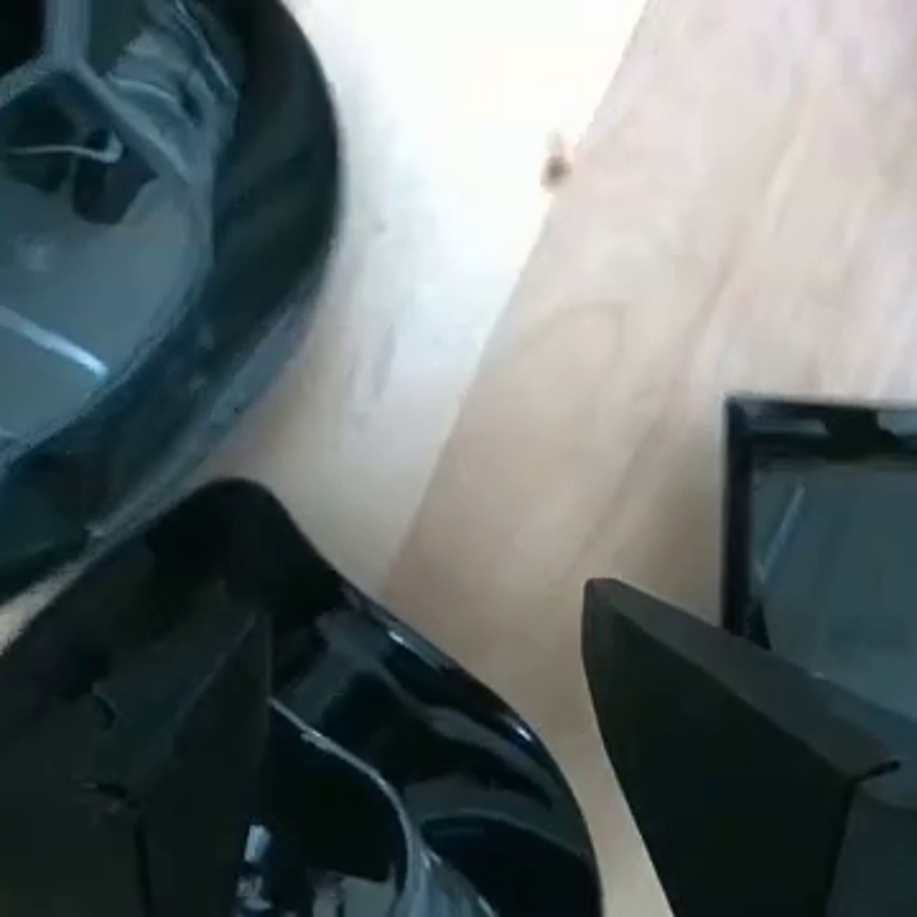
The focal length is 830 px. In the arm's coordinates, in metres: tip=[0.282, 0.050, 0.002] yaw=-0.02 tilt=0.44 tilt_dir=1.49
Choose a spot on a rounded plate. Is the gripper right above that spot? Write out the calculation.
Rounded plate: pixel (401, 767)
Going straight down, the gripper lands at: (412, 606)
Gap right in the picture ~ -0.004 m
Gap up in the picture ~ -0.019 m
Picture right, in the arm's axes = (cos(yaw), sin(yaw)) = (cos(-0.02), sin(-0.02)) = (1.000, -0.020)
Picture up, in the arm's axes = (-sin(yaw), cos(yaw)) = (0.020, 1.000)
Move = gap right * picture right + gap up * picture up = -0.004 * (1.000, -0.020) + (-0.019) * (0.020, 1.000) = (-0.004, -0.019) m
Goal = tip + move = (0.282, 0.050) + (-0.004, -0.019) = (0.278, 0.031) m
Distance to move = sqrt((-0.004)**2 + (-0.019)**2) = 0.019 m
Lined up (within 0.02 m)? 0.019 < 0.02, so yes
